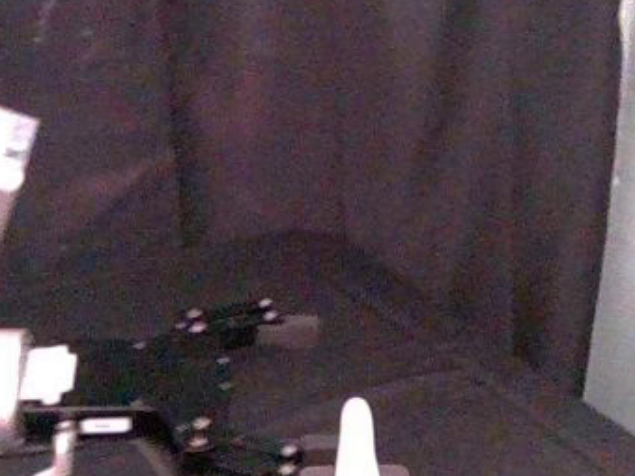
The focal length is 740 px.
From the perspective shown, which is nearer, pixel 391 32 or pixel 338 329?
pixel 338 329

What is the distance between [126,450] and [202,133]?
0.400 m

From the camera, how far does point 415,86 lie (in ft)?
2.733

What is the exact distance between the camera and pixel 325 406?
556 mm

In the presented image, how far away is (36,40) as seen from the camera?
703 millimetres

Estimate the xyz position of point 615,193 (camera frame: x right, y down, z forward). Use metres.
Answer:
(0.352, -0.054, 0.874)

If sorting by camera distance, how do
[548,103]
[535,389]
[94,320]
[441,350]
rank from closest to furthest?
[535,389]
[441,350]
[94,320]
[548,103]

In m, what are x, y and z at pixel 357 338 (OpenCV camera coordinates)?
(0.035, 0.088, 0.653)

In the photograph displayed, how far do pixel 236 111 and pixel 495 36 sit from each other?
30.1 centimetres

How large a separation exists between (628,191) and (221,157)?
18.57 inches

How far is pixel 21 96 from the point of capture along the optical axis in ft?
2.359

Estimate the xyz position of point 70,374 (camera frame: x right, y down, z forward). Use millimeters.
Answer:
(-120, 66, 357)

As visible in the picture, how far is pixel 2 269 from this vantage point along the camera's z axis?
0.779m

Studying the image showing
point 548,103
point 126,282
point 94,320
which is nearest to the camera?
point 94,320

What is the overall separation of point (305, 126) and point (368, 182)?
0.105 m

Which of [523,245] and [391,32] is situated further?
[523,245]

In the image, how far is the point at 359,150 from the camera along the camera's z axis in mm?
861

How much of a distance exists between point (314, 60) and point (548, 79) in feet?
0.864

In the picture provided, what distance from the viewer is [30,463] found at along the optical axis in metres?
0.485

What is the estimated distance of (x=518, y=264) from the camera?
0.911 metres

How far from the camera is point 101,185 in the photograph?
78.5 centimetres

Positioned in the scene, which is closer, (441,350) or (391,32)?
(441,350)

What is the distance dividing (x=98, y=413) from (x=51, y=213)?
477 mm
